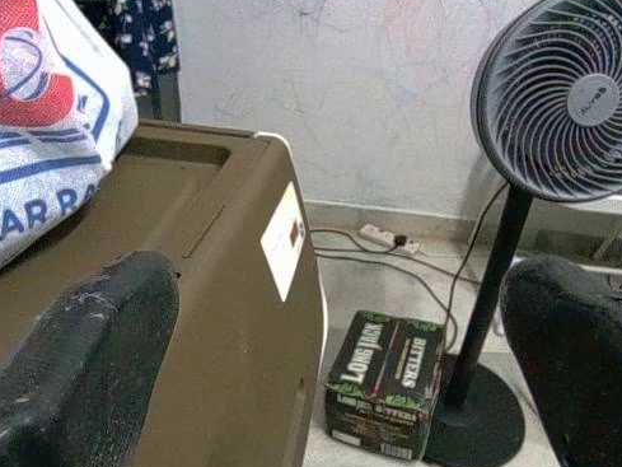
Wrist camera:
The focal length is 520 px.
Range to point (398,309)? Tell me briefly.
The camera is separated from point (398,309) by 127.9cm.
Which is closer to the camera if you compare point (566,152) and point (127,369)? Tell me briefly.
For point (566,152) versus point (127,369), closer to the camera is point (127,369).
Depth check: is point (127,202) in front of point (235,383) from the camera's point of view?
no
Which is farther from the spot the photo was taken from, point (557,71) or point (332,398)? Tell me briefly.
Between point (557,71) and point (332,398), the object deeper in the scene is point (332,398).
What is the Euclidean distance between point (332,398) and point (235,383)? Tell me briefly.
Between point (332,398) and point (235,383), the distance is 68.1cm.
